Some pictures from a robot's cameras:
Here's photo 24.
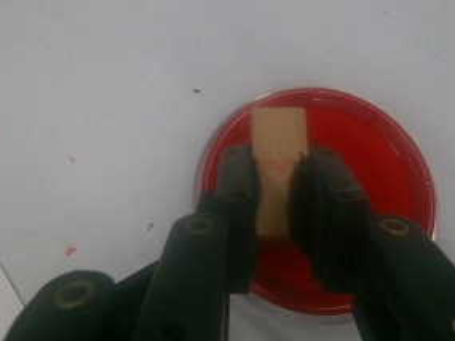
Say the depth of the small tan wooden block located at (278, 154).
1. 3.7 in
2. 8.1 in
1. 3.7 in

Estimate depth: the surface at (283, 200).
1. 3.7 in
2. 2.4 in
1. 3.7 in

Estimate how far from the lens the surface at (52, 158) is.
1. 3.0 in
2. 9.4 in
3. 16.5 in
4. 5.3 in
4. 5.3 in

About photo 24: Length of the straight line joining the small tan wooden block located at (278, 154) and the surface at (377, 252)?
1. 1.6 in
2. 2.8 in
1. 1.6 in

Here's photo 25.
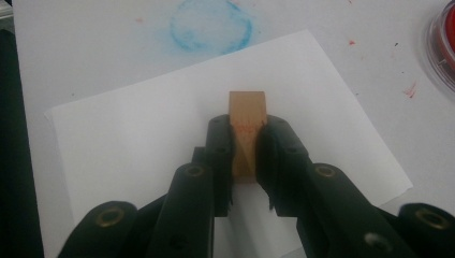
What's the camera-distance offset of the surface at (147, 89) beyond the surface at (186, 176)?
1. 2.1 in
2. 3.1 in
1. 2.1 in

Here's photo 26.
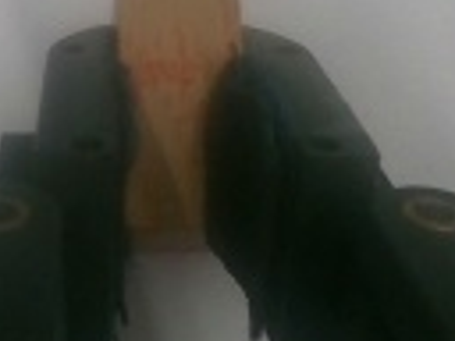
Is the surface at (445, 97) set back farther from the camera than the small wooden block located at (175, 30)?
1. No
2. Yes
2. Yes

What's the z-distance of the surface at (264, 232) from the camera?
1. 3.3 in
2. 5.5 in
1. 3.3 in

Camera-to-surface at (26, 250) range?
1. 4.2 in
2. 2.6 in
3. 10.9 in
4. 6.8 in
2. 2.6 in

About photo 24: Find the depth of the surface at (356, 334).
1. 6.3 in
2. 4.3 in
2. 4.3 in

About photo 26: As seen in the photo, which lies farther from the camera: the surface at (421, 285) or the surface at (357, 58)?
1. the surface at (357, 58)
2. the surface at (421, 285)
1. the surface at (357, 58)

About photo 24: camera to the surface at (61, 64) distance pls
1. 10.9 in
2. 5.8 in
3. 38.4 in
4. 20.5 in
2. 5.8 in

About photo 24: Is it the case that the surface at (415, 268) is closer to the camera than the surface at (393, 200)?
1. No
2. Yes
2. Yes

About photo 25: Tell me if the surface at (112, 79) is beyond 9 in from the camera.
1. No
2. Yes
1. No

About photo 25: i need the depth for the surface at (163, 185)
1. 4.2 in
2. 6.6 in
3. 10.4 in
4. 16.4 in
1. 4.2 in

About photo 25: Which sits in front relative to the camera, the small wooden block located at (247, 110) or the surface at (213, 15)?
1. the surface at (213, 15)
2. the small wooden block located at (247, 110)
2. the small wooden block located at (247, 110)

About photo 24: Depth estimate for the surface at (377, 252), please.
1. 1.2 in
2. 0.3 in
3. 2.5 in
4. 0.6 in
3. 2.5 in

